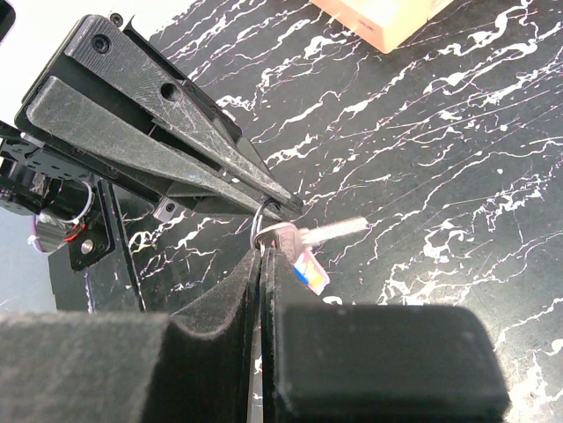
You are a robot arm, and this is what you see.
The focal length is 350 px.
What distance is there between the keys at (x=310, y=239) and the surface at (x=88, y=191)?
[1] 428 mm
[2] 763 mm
[1] 428 mm
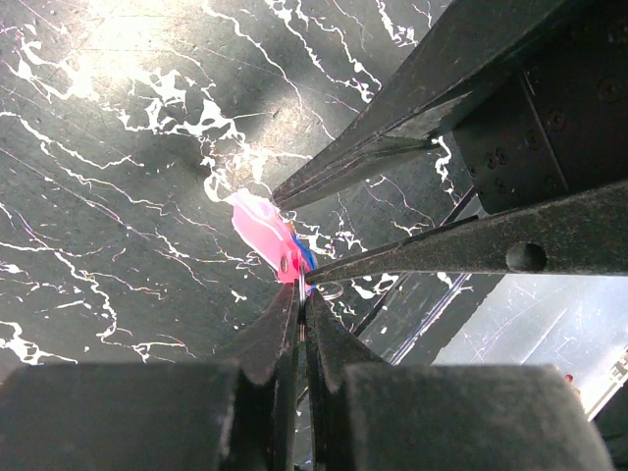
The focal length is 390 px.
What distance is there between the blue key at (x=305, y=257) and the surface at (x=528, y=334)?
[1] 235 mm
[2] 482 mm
[2] 482 mm
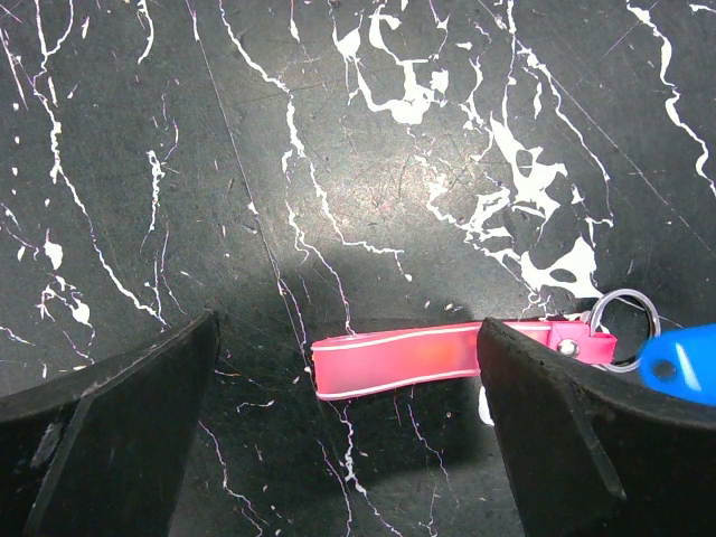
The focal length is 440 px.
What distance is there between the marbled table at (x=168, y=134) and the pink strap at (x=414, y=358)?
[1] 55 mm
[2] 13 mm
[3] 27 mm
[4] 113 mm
[4] 113 mm
